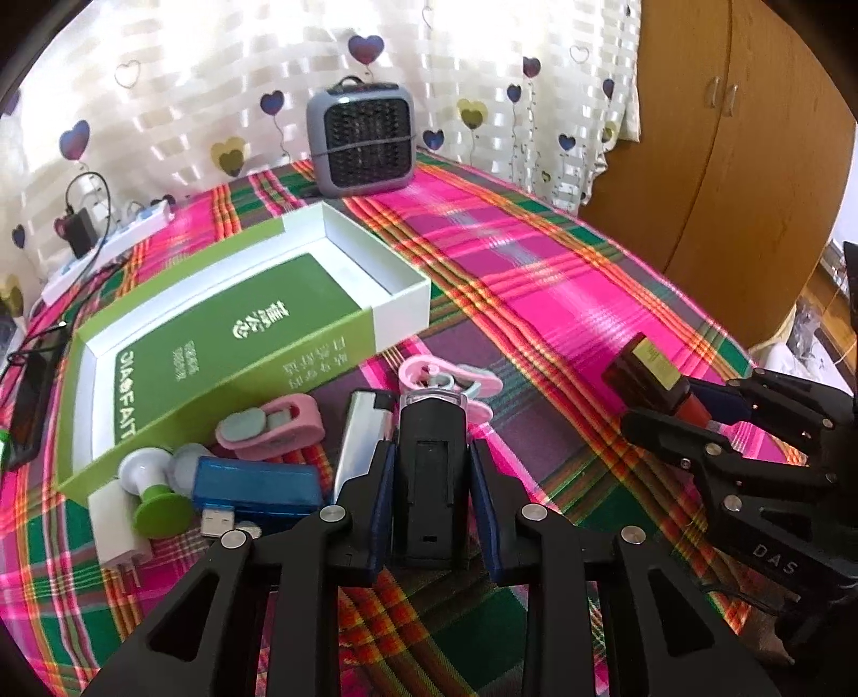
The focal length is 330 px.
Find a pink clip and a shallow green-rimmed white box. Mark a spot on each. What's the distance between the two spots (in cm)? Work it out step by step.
Pink clip: at (418, 371), depth ≈ 16.0 cm
Shallow green-rimmed white box: at (278, 308), depth ≈ 20.3 cm
Difference across the image ≈ 10.4 cm
Depth difference = 20.3 - 16.0 = 4.3 cm
Total distance = √(difference across the image² + depth difference²) = √(10.4² + 4.3²) = 11.3 cm
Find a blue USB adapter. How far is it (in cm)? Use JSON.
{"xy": [269, 495], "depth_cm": 10.6}
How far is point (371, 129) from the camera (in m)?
0.28
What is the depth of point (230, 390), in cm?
12.7
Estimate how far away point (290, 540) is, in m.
0.06
